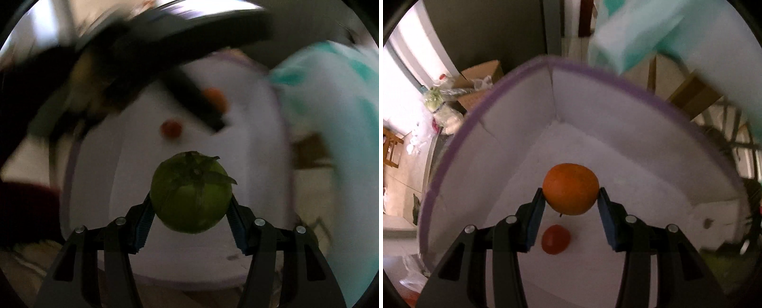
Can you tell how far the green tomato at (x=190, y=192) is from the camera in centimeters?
8.1 cm
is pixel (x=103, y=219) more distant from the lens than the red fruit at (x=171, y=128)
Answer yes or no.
no
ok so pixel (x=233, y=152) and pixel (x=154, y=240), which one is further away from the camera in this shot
pixel (x=233, y=152)
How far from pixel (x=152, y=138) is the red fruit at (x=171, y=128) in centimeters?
4.6 cm
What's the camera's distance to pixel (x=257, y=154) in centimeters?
25.6 cm
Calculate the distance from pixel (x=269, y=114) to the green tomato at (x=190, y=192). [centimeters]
22.0 cm
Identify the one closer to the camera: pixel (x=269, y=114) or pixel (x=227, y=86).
pixel (x=269, y=114)
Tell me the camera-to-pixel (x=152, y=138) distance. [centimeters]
27.2 cm
